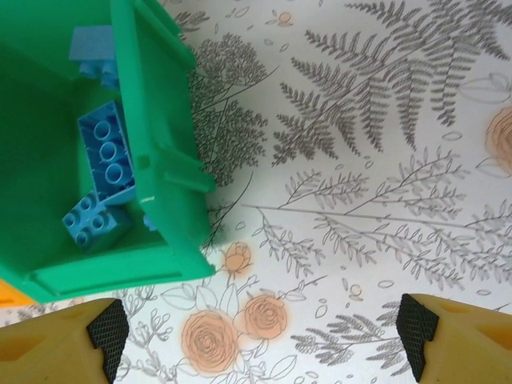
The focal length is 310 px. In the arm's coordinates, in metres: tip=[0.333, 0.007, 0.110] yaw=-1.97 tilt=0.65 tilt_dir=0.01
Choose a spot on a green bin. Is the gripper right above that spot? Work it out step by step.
Green bin: at (156, 160)
Going straight down, the gripper lands at: (308, 275)
Offset right in the image ≈ -0.052 m
Offset up in the image ≈ 0.056 m
Image right, in the arm's axes = (cos(yaw), sin(yaw)) = (cos(-1.97), sin(-1.97)) = (-0.389, -0.921)
Image up, in the arm's axes = (-sin(yaw), cos(yaw)) = (0.921, -0.389)
Move = offset right * image right + offset up * image up = -0.052 * (-0.389, -0.921) + 0.056 * (0.921, -0.389) = (0.072, 0.026) m
Goal = tip + move = (0.333, 0.007) + (0.072, 0.026) = (0.405, 0.033) m
Length of the move = sqrt(0.072^2 + 0.026^2) = 0.077 m
Lined up (within 0.02 m)? 0.077 >= 0.02, so no
